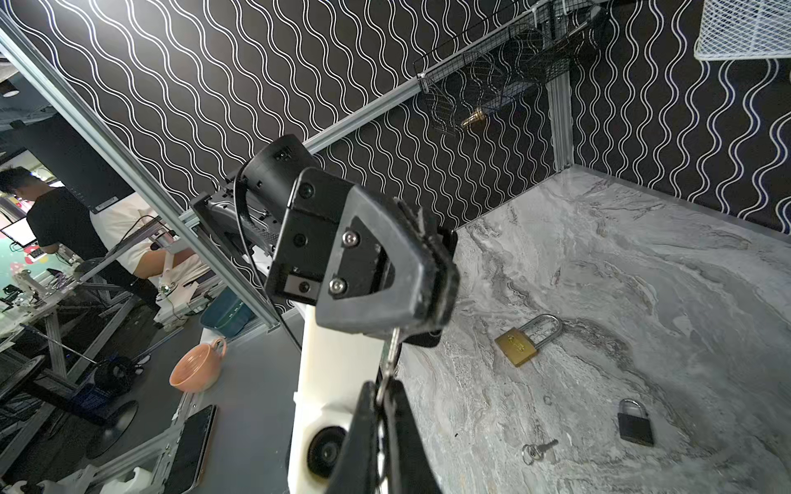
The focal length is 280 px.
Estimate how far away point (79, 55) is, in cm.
51.5
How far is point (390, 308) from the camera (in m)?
0.083
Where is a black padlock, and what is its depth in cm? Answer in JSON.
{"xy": [633, 426], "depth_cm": 36.0}
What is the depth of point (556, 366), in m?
0.456
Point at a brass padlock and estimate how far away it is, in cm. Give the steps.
Location: (515, 343)
Opposite edges: (505, 354), (556, 316)
Size in the image = √((556 − 505)² + (354 − 316)²) = 64 px
Actual size ≈ 12.1 cm
Depth = focal length × actual size / size in the image = 280 × 12.1 / 64 = 52.9 cm
